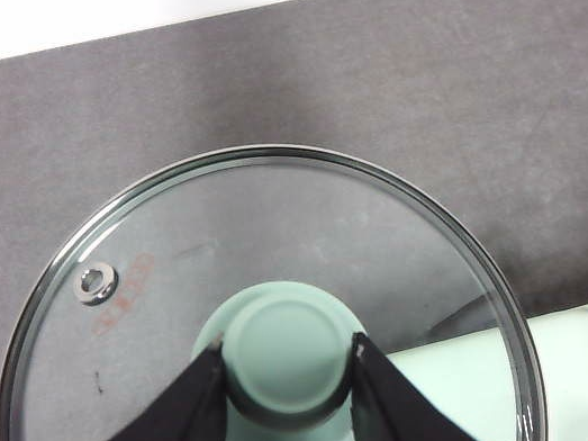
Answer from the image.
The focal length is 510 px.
(1) What is the depth value of the spot at (x=576, y=198)? Measure in cm. Roughly is fine. Write numbers in words.
Solution: thirty-nine centimetres
(2) Is the camera more than 80 centimetres away from the spot at (x=173, y=47)? Yes or no?
Solution: no
(3) distance from camera to the spot at (x=263, y=16)? Measure in cm. Roughly is fine. Write numbers in words.
Solution: forty-five centimetres
(4) Is the camera closer to the spot at (x=215, y=9) than to the spot at (x=554, y=303)? Yes or no?
Solution: no
